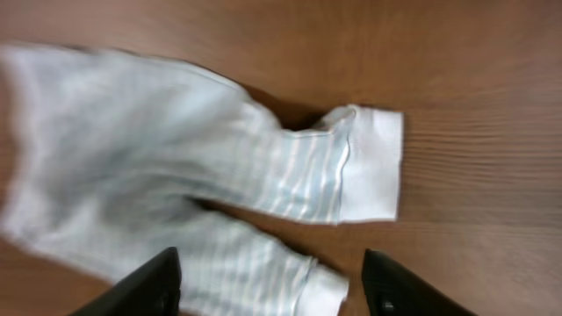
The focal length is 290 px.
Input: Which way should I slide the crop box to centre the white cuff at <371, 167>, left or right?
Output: Right.
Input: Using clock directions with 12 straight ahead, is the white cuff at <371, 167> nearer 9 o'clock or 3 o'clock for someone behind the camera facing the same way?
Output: 3 o'clock.
